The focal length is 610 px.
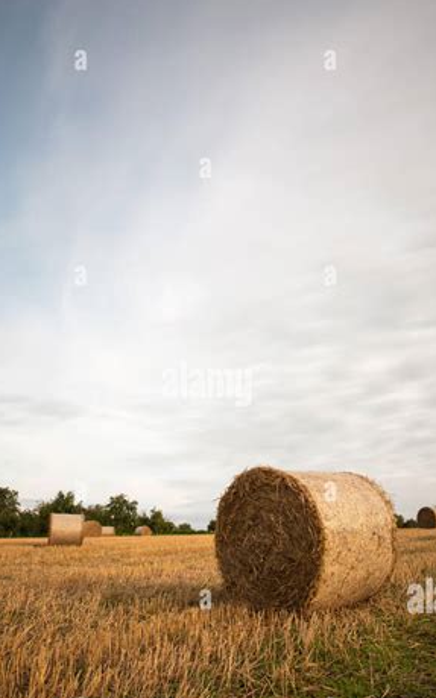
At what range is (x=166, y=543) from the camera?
94.2ft

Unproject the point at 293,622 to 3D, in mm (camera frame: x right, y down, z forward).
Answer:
(930, 3382, 7133)

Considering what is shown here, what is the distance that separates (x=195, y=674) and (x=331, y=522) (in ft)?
11.5

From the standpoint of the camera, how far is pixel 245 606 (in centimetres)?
818

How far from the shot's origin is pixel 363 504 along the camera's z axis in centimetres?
865

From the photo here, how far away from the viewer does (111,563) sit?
1538 centimetres

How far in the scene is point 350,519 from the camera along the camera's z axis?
8.21 metres

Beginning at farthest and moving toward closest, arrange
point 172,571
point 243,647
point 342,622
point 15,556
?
point 15,556 → point 172,571 → point 342,622 → point 243,647

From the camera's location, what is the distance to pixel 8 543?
29979 mm

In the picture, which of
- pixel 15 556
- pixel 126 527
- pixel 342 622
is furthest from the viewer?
pixel 126 527

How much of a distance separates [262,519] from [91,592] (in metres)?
3.02

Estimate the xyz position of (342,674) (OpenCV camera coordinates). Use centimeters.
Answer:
(112, 293, 517)

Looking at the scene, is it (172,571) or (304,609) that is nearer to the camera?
(304,609)

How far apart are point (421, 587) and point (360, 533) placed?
2.02 metres

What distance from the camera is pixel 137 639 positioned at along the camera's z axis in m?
5.83

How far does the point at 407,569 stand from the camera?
11.5 metres

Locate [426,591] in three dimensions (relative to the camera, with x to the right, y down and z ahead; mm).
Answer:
(3245, 3821, 9196)

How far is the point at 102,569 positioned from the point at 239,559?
18.3 ft

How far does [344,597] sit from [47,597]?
426 centimetres

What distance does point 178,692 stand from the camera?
439cm

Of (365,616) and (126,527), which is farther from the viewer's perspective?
(126,527)

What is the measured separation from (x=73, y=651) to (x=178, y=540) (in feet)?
96.3

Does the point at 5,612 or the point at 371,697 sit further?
the point at 5,612
